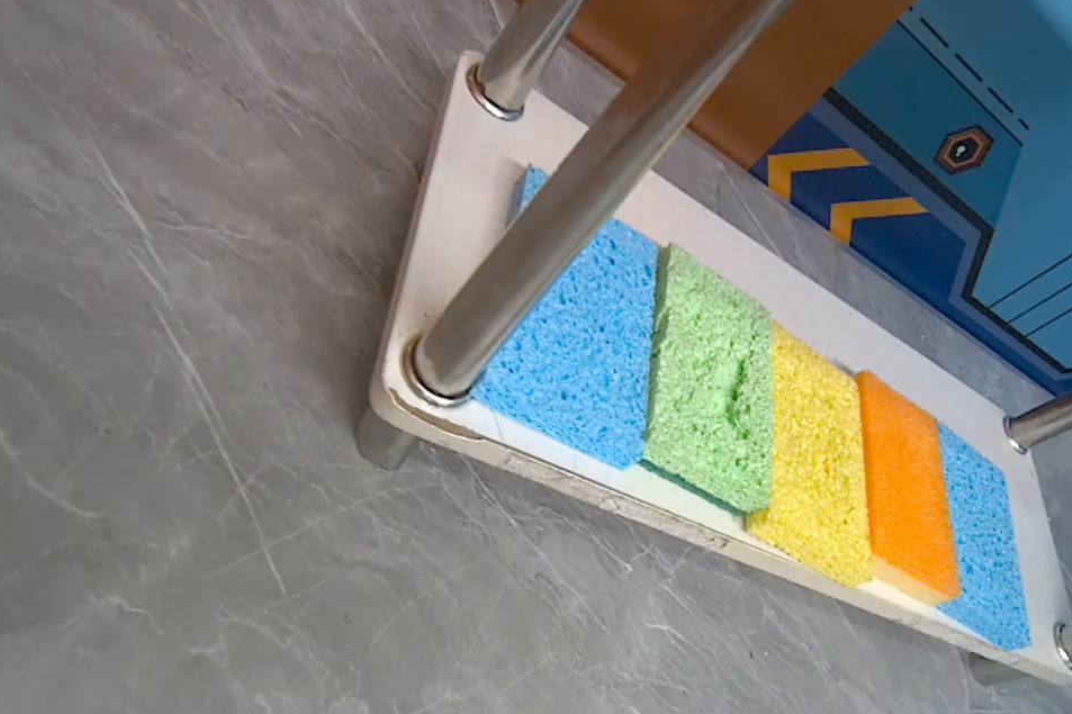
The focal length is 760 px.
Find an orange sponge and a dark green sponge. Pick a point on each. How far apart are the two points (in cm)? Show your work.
Orange sponge: pixel (903, 464), depth ≈ 43.3 cm
Dark green sponge: pixel (709, 423), depth ≈ 34.3 cm
Difference across the image ≈ 12.2 cm
Depth difference = 43.3 - 34.3 = 9.0 cm
Straight-line distance = √(difference across the image² + depth difference²) = √(12.2² + 9.0²) = 15.2 cm
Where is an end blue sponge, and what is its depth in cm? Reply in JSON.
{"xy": [566, 376], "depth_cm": 30.9}
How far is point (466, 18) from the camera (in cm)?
48.5
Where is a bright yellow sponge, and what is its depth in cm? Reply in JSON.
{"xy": [813, 521], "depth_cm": 36.8}
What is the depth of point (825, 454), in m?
0.397
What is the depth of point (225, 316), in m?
0.315
